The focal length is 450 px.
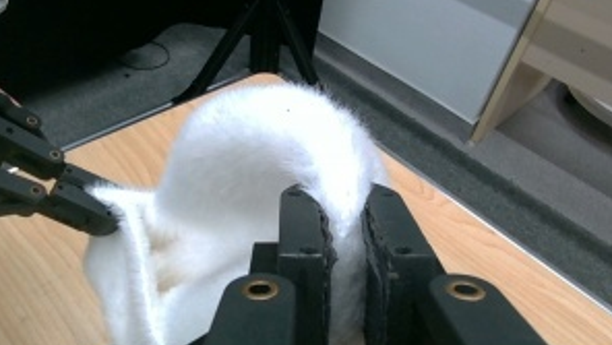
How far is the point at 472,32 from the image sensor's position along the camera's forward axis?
136.8 centimetres

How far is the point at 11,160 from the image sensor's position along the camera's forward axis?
231 mm

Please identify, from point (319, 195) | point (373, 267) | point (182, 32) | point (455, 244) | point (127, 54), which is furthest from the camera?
point (182, 32)

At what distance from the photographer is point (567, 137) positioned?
1622 millimetres

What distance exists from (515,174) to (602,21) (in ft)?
1.635

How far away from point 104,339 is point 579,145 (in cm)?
169.7

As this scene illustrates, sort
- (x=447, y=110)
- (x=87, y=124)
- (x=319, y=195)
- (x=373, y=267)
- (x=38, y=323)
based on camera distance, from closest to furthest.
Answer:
1. (x=373, y=267)
2. (x=319, y=195)
3. (x=38, y=323)
4. (x=87, y=124)
5. (x=447, y=110)

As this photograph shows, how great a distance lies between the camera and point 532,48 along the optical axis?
1289mm

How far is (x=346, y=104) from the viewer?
167.5cm

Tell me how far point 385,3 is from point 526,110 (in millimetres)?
681

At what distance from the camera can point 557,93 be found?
5.974 feet

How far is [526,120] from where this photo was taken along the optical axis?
167.1cm

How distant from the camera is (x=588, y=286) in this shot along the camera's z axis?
1.181 metres

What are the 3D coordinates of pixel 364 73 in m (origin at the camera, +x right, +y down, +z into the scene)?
(0.223, -0.375, 1.727)

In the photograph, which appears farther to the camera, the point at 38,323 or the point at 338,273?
the point at 38,323

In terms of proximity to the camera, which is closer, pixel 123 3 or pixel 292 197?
pixel 292 197

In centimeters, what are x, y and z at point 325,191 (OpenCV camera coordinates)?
(0.5, 0.5, 11.1)

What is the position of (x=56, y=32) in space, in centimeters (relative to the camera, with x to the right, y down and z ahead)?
(-75.8, -42.7, 136.3)

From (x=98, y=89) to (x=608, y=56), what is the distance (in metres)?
1.552

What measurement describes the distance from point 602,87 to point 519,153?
366 millimetres

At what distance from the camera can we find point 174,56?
69.13 inches

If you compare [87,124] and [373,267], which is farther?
[87,124]

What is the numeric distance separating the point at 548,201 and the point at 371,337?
4.881 ft
